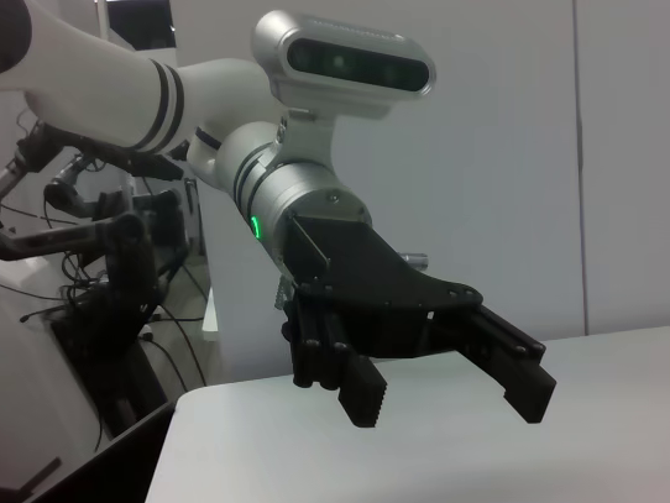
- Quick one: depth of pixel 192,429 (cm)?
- Its depth is about 67.8 centimeters.
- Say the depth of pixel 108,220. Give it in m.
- Around 1.589 meters.
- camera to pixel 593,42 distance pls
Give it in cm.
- Approximately 75.0 centimeters.
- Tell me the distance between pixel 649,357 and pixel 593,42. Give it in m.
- Just about 0.314 meters.
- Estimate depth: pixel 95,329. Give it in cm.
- Depth: 172.4 centimeters.
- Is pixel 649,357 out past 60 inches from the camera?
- No.
